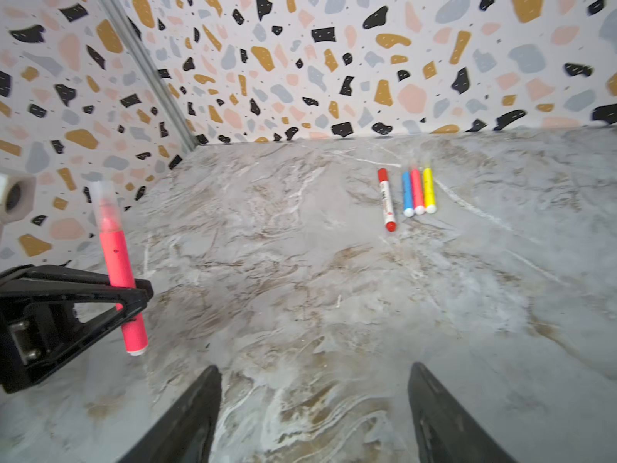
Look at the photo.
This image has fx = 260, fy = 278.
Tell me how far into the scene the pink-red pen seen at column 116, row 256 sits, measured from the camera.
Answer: 20.1cm
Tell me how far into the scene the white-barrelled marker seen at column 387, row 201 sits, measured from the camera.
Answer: 42.0cm
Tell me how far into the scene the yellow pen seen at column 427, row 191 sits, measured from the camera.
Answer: 41.4cm
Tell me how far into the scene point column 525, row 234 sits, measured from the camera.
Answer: 33.1cm
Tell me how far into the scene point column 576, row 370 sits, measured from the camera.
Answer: 23.0cm
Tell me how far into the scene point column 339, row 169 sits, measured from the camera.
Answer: 54.5cm
